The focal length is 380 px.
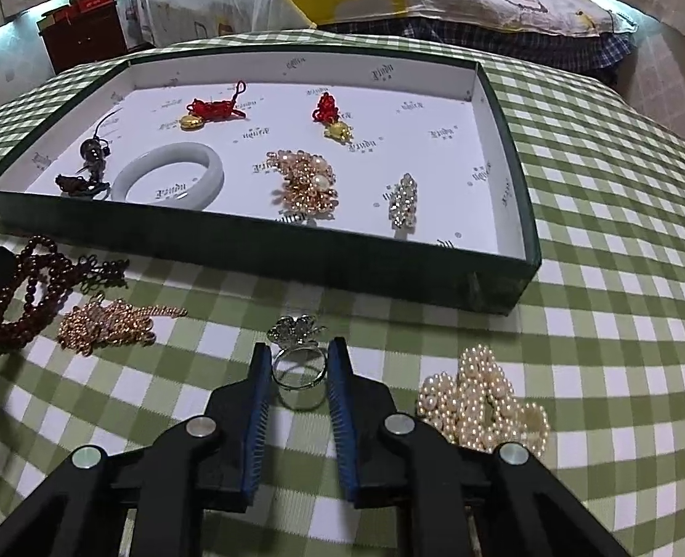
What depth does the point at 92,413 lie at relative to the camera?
0.118 m

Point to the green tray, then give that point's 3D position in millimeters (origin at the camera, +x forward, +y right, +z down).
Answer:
(217, 239), at (146, -50, -16)

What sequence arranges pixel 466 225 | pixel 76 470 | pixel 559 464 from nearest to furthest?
pixel 76 470 < pixel 559 464 < pixel 466 225

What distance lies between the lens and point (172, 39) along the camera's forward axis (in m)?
0.978

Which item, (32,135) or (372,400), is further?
(32,135)

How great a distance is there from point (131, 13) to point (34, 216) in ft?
7.735

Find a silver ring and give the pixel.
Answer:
(300,381)

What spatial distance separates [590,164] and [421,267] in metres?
0.202

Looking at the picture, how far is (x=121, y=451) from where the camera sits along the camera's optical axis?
111 mm

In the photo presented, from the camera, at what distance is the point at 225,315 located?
15.0 centimetres

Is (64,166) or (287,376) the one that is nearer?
(287,376)

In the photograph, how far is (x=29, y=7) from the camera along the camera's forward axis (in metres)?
1.137

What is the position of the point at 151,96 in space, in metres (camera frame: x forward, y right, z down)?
(0.289, -0.174, -0.170)

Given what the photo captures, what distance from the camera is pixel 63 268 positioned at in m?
0.157

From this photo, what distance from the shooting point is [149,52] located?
38.5 cm

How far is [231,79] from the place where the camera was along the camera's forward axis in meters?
0.292

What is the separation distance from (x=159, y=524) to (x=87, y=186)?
0.719ft

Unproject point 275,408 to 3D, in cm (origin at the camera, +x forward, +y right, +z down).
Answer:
(12.7, -2.3, 4.6)

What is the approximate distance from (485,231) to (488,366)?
7.6 centimetres
